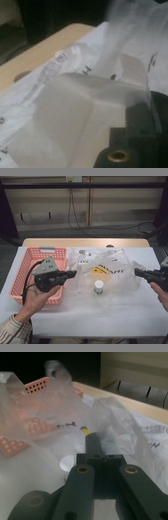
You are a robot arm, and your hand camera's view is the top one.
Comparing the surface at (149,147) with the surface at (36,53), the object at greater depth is the surface at (36,53).
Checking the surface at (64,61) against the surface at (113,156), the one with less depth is the surface at (113,156).
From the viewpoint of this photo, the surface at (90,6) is 1.45 m away.
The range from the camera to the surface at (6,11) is 1.91 m.
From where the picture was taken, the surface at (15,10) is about 1.97 m away.
